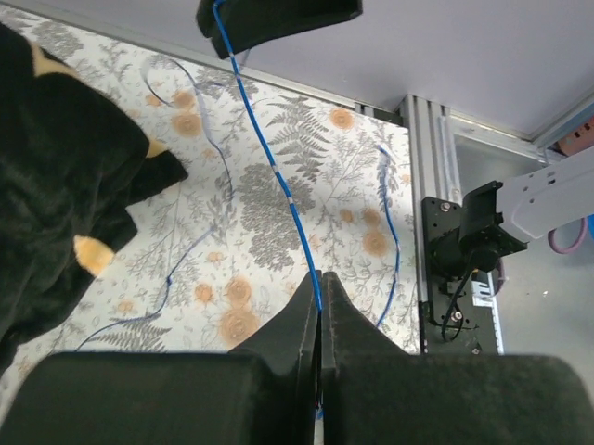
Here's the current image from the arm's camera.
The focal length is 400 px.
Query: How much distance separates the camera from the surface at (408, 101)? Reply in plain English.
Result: Seen from the camera, the surface at (408, 101) lies at a depth of 27.9 in.
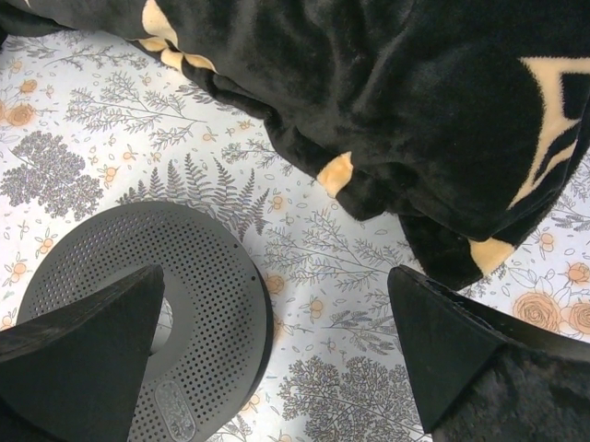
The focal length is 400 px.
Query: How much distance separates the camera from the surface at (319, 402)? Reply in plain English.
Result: Seen from the camera, the surface at (319, 402) lies at a depth of 13.3 in.
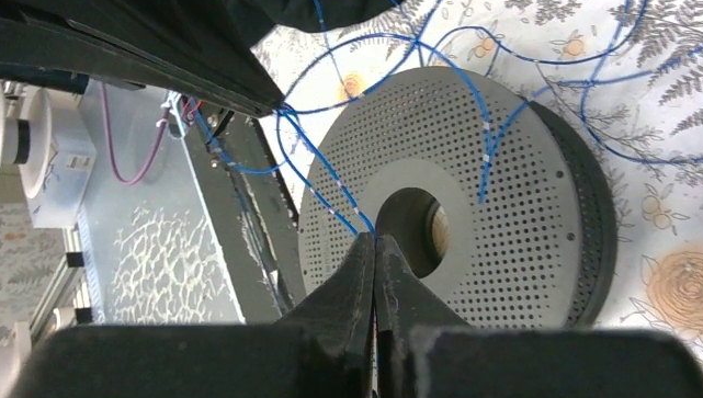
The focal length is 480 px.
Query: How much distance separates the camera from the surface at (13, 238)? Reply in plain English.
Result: Seen from the camera, the surface at (13, 238) lies at a depth of 84.3 in.
